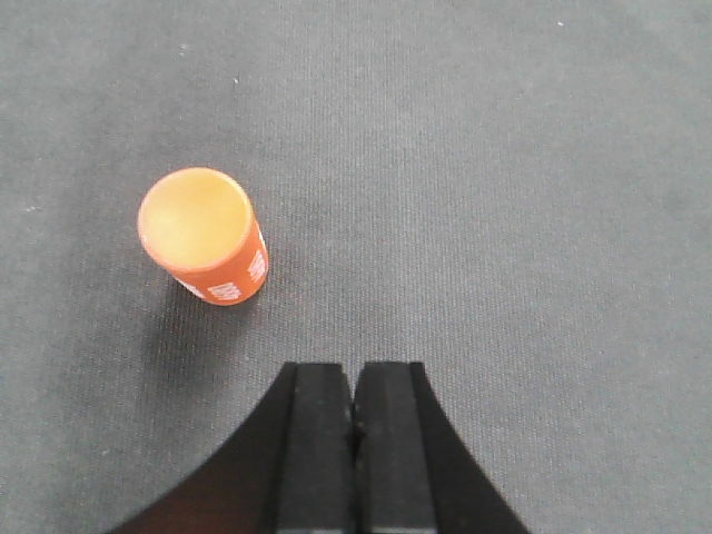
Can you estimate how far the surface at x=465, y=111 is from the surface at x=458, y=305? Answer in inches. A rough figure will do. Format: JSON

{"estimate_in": 5}

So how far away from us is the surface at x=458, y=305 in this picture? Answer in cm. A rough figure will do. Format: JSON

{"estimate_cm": 29}

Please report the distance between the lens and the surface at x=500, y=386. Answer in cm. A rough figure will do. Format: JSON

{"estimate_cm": 28}

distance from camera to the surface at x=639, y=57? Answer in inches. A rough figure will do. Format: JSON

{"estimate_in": 13}

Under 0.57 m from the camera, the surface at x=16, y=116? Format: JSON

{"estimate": true}

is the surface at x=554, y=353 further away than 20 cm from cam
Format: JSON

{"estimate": true}

